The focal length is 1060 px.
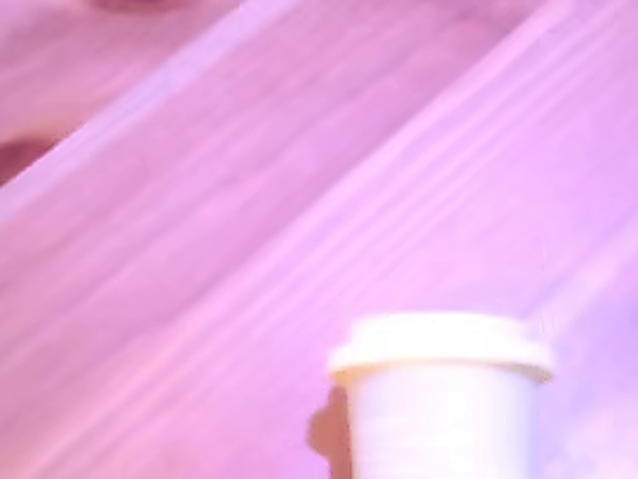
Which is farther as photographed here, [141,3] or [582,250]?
[141,3]

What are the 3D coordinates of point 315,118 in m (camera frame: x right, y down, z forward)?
(-0.001, -0.024, 0.217)

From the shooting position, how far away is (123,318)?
20.0 centimetres

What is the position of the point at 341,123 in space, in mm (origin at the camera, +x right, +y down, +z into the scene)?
(5, -23, 216)

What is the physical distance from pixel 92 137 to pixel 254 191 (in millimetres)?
36

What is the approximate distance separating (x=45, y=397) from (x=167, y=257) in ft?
0.11

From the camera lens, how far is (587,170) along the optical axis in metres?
0.21

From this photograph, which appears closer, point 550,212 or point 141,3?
point 550,212

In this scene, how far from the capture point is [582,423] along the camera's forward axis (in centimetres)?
18.3

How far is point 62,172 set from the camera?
0.708ft

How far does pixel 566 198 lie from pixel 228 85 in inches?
2.85

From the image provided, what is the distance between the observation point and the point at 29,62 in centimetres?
22.9

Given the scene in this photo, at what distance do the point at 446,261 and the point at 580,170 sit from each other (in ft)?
0.11

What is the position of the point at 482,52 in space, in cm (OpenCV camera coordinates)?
(3.4, -3.9, 22.1)

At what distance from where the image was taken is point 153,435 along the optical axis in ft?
0.62

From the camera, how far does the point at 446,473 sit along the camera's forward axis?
6.09 inches

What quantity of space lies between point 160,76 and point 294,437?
8.3 cm

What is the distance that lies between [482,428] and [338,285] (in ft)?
0.17

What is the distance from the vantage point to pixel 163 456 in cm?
18.7

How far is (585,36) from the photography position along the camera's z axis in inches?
8.70
